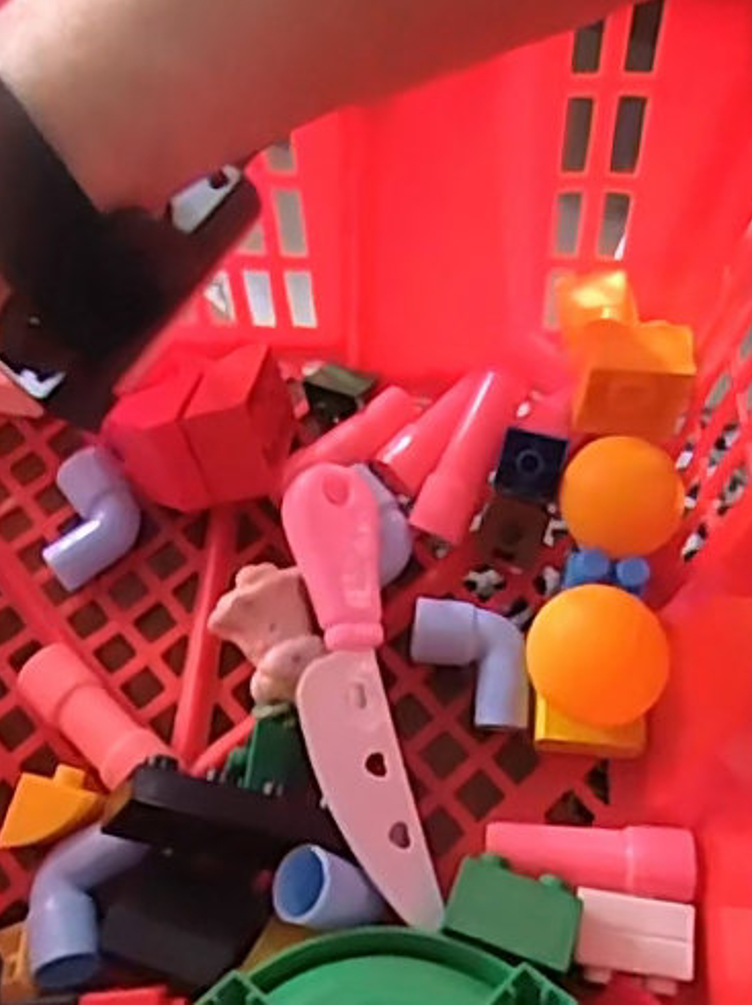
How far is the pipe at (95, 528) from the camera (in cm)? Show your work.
Edge pixels: (85, 445), (85, 585)
Physical size across the view ≈ 4.4 cm
Size in the image = 585 - 445 = 140 px
Focal length ≈ 1150 px
Depth = focal length × physical size / size in the image = 1150 × 4.4 / 140 = 36.1 cm
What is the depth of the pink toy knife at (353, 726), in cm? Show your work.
Edge pixels: (321, 463), (397, 915)
Physical size across the view ≈ 12.8 cm
Size in the image = √((397 - 321)² + (915 - 463)²) = 458 px
Depth = focal length × physical size / size in the image = 1150 × 12.8 / 458 = 32.1 cm
